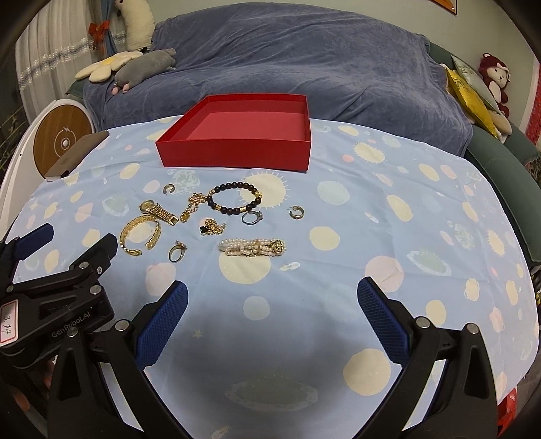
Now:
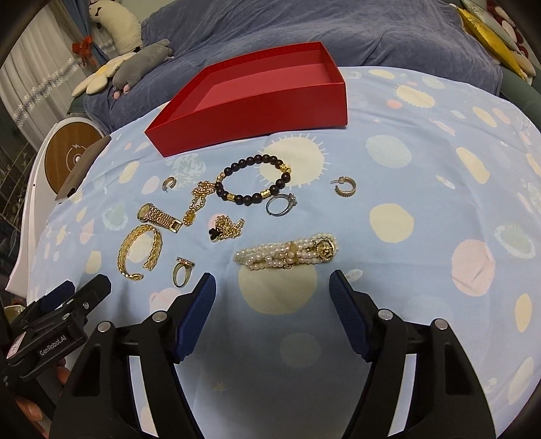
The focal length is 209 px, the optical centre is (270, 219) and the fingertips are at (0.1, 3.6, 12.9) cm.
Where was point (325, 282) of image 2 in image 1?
[275, 267]
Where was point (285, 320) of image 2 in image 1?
[248, 288]
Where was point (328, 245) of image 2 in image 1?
[279, 244]
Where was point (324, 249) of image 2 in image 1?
[277, 246]
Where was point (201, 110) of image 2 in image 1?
[206, 140]
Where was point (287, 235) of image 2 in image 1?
[254, 236]
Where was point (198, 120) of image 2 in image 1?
[199, 146]
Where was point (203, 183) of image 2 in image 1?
[197, 194]
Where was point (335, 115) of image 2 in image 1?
[300, 163]
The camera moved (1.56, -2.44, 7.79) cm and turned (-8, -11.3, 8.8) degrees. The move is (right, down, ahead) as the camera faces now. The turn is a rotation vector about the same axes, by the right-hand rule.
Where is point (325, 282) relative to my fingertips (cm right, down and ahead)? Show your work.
In image 1: (275, 267)
Lens distortion: small
With the camera's turn undone = (275, 267) rotated by (8, 11.3, -8.8) degrees = (322, 233)
Parallax in y = 233 - 282 = -49 px
Pixels from centre = 233 - 219 = 14 px
Depth = (focal length * move down - pixels from centre * move ahead) / parallax = (209 * (-2.44) - 14 * 7.79) / (-49) = (-509.96 - 109.06) / (-49) = -619.02 / (-49) = 12.6 cm
Right of the camera: about 3.5 cm
Down from the camera: about 4.1 cm
Offset = (right, down, depth) - fingertips = (3.5, 4.1, 12.6) - (0.1, 3.6, 12.9) = (3.4, 0.5, -0.3) cm
Between the fingers? maybe
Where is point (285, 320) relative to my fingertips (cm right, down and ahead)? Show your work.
In image 1: (248, 288)
Lens distortion: small
With the camera's turn undone = (248, 288) rotated by (8, 11.3, -8.8) degrees = (298, 256)
Parallax in y = 256 - 320 = -64 px
Pixels from centre = 256 - 219 = 37 px
Depth = (focal length * move down - pixels from centre * move ahead) / parallax = (209 * (-2.44) - 37 * 7.79) / (-64) = (-509.96 - 288.23) / (-64) = -798.19 / (-64) = 12.5 cm
Right of the camera: about 1.0 cm
Down from the camera: about 6.7 cm
Offset = (right, down, depth) - fingertips = (1.0, 6.7, 12.5) - (0.1, 3.6, 12.9) = (0.9, 3.1, -0.4) cm
Between the fingers? no
